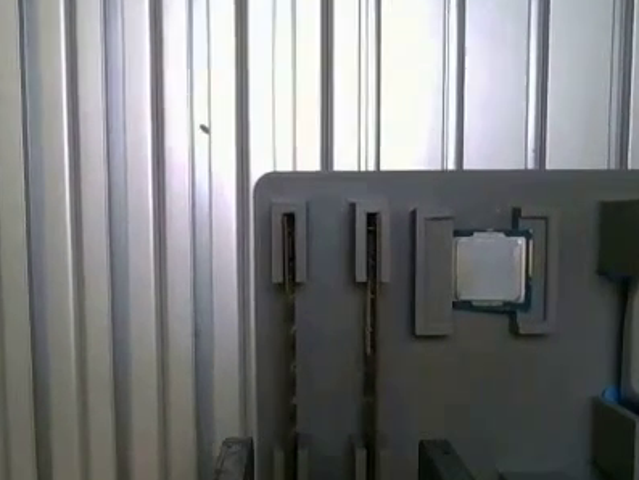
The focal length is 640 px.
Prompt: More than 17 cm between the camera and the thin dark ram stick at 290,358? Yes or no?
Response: yes

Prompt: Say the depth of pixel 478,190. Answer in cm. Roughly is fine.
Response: 30 cm from the camera.

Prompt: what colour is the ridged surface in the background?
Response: silvery white

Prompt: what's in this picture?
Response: a dark grey fixture holding a square computer chip and a couple of thin upright boards in slots, set against a ridged metallic surface, with two dark gripper tips at the bottom edge.

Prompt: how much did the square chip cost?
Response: i can't tell what the chip cost from a photo.

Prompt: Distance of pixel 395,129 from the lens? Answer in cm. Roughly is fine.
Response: 30 cm.

